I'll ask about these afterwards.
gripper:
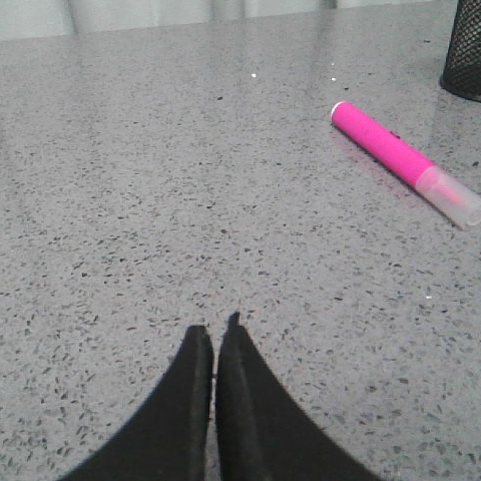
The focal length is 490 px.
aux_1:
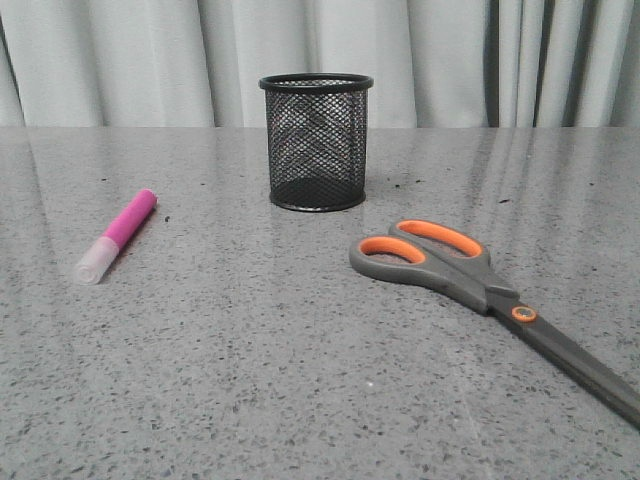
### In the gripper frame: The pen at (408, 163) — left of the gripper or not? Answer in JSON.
{"result": false}

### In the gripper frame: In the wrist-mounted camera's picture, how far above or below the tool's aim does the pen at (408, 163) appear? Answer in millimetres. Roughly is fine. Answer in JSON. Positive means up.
{"up_mm": 9}

